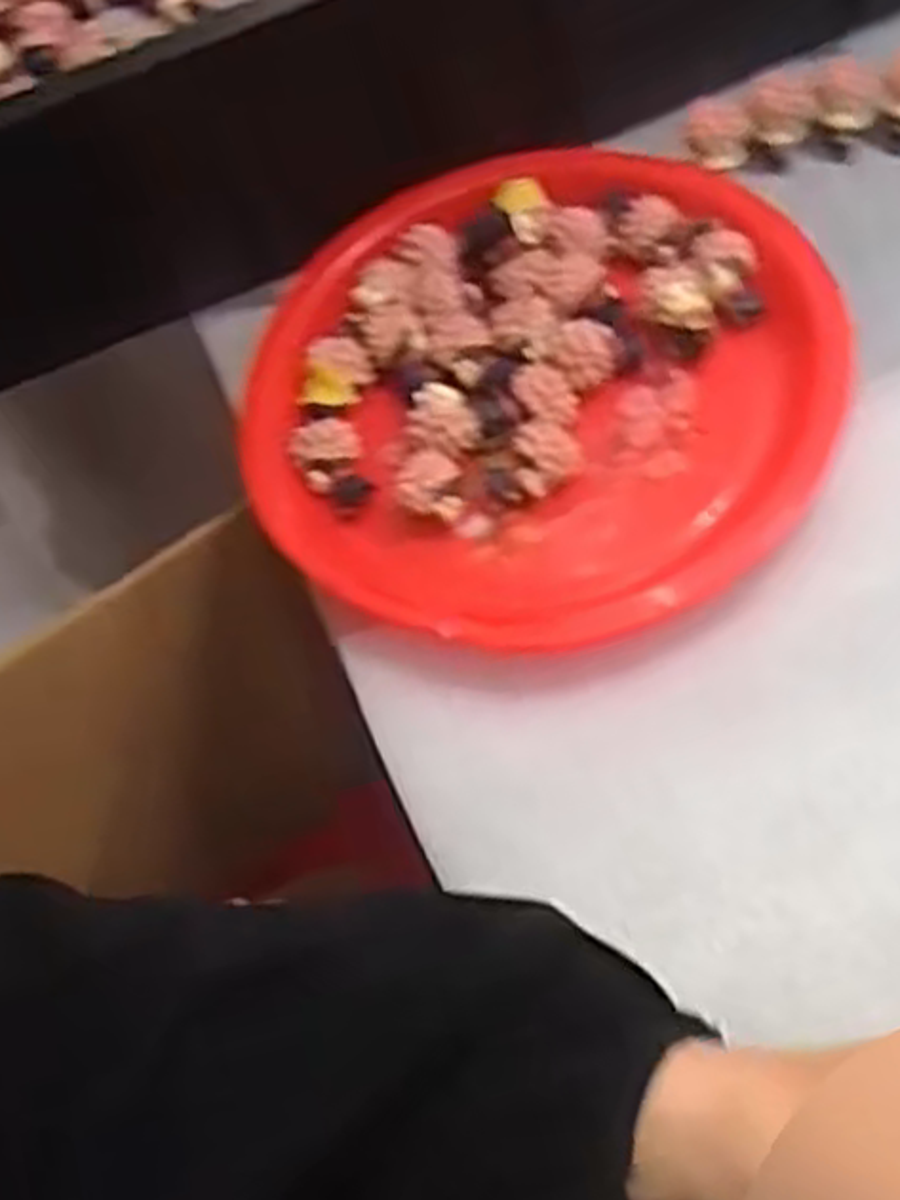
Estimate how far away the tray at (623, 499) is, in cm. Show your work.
Edges: (241, 398), (850, 398)
Actual span ≈ 18.6 cm
Span in pixels = 850 - 241 = 609 px
Focal length ≈ 1330 px
Distance from the camera = focal length * actual span / span in pixels = 1330 * 18.6 / 609 = 40.6 cm
